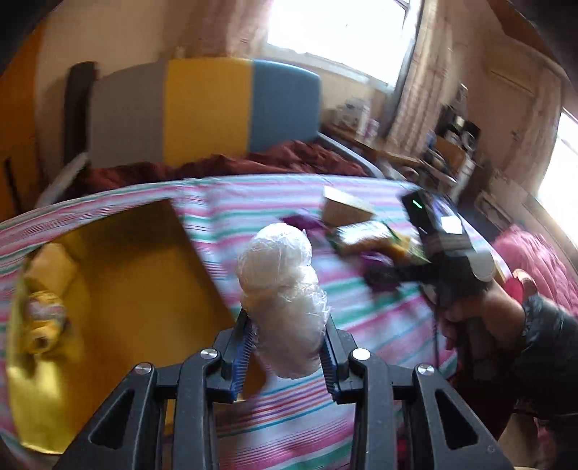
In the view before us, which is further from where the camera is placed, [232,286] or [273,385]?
[232,286]

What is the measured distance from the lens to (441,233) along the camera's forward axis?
17.2 cm

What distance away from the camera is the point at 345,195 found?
0.403 meters

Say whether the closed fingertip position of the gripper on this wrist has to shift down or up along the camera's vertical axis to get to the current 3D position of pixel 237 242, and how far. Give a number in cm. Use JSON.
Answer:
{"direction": "up", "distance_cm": 5.0}

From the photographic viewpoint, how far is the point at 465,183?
1.756m

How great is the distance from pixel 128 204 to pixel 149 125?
61.1cm

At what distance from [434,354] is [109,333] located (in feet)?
1.318

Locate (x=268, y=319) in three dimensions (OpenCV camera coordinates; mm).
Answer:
(-8, 32, 101)

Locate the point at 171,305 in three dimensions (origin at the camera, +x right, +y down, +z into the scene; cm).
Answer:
(-13.0, 6.1, 22.7)

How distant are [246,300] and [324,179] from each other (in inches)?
20.64

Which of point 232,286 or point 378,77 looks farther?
point 378,77

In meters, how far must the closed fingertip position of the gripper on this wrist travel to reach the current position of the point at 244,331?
0.036

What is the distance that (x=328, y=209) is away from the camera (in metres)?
0.390

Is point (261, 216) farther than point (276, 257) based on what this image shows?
Yes

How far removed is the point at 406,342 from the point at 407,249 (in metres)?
0.166

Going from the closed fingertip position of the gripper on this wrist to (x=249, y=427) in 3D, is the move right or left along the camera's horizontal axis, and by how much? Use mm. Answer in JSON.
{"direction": "left", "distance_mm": 30}

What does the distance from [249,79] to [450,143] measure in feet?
6.642

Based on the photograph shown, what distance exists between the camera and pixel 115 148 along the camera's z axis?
66.6 centimetres

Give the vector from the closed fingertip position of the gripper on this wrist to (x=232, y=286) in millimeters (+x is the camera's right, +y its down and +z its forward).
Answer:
(-63, 6, 135)

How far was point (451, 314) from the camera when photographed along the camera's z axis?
0.563ft

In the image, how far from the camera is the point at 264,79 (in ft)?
2.568

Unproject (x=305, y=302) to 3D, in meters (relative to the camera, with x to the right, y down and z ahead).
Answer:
(0.010, 0.023, 0.100)

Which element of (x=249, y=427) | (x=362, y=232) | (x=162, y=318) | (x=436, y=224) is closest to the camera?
(x=249, y=427)

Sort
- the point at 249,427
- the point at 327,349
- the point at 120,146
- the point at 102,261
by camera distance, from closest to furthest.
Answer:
the point at 327,349 < the point at 249,427 < the point at 102,261 < the point at 120,146

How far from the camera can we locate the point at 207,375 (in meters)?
0.069

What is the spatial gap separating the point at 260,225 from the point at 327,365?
295 millimetres

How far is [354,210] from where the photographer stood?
15.00 inches
